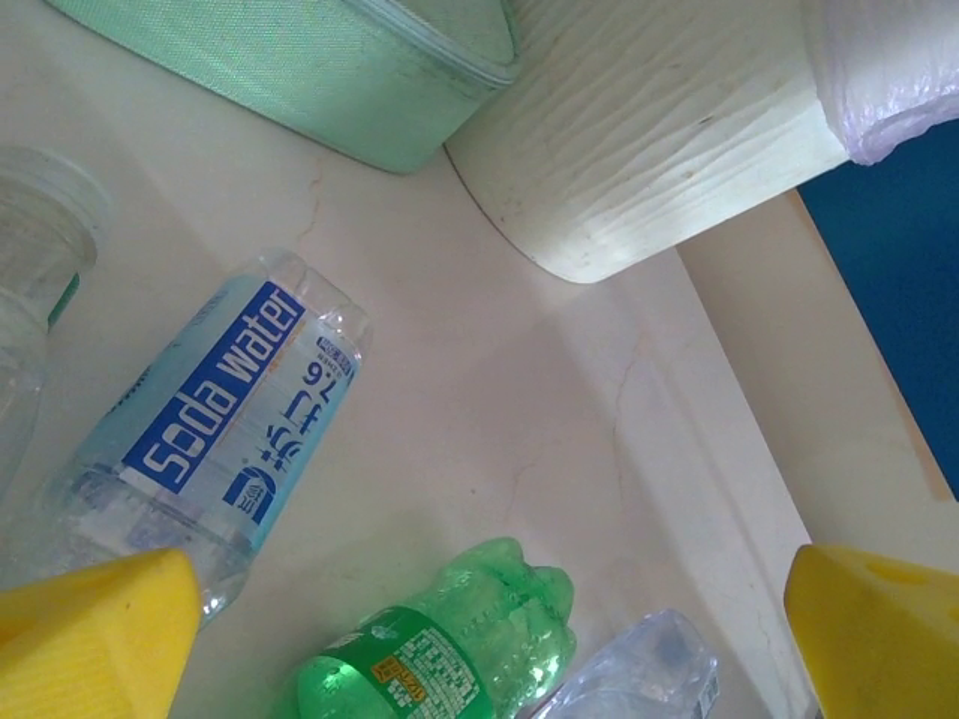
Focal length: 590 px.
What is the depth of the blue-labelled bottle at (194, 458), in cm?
16.3
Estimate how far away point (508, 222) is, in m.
0.410
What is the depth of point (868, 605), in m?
0.075
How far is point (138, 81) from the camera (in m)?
0.258
